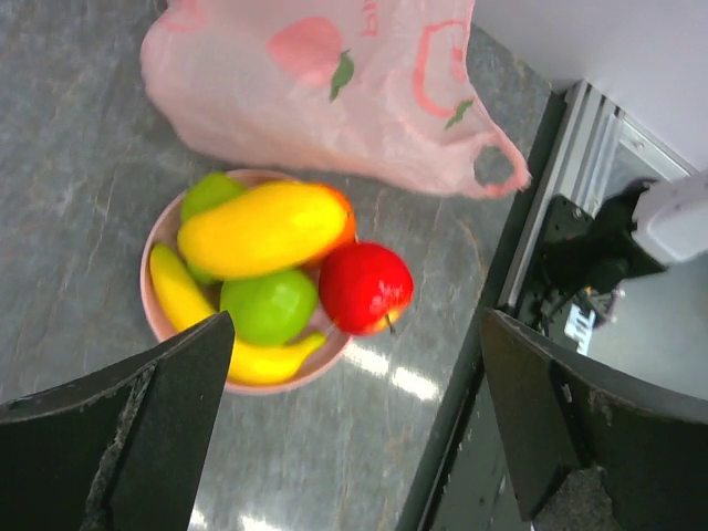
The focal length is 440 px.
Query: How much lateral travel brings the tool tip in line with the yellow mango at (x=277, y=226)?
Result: 6 centimeters left
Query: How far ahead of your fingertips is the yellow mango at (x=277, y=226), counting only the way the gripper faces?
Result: ~13 centimeters
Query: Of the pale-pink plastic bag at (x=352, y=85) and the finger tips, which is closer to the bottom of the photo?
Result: the finger tips
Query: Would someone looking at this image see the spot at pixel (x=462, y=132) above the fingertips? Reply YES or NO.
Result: YES
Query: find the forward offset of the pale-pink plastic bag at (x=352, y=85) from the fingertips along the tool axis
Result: ~24 centimeters
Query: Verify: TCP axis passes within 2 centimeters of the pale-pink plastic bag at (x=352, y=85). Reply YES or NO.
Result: NO
